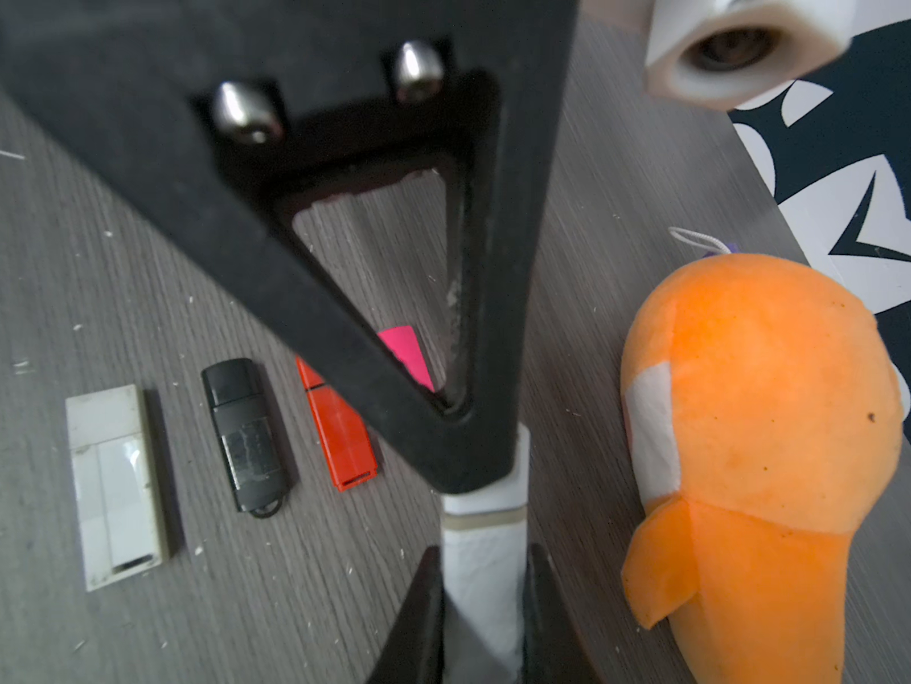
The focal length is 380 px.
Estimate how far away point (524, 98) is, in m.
0.053
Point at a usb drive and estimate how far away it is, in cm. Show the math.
Pixel: (484, 550)
Edge pixels: (440, 552), (527, 555)
Apparent size = sqrt((527 - 440)^2 + (555 - 552)^2) = 87 px
Physical size ≈ 1.8 cm
Distance = focal length * physical size / apparent size = 380 * 1.8 / 87 = 7.9 cm
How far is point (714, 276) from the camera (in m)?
0.160
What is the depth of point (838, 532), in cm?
14.3
